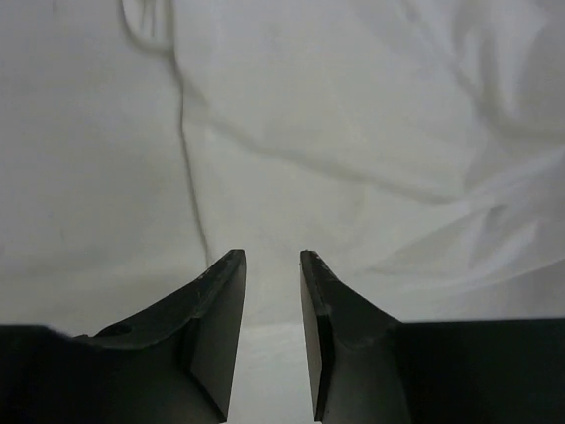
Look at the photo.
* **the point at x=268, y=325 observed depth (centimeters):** 24.5
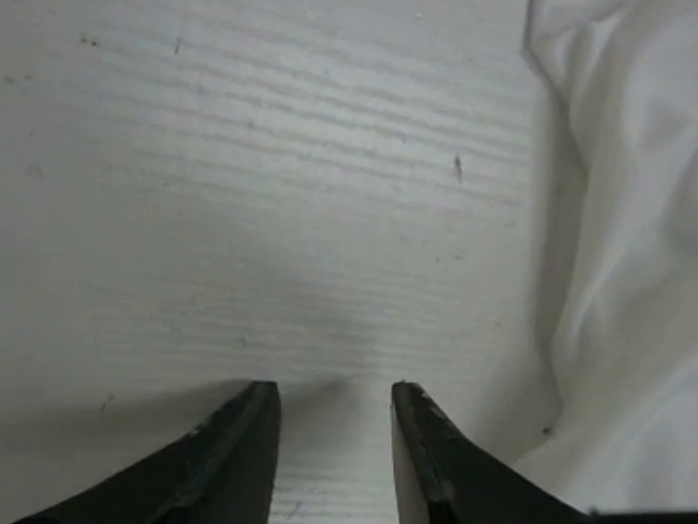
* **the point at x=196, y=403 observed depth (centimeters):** 14.7
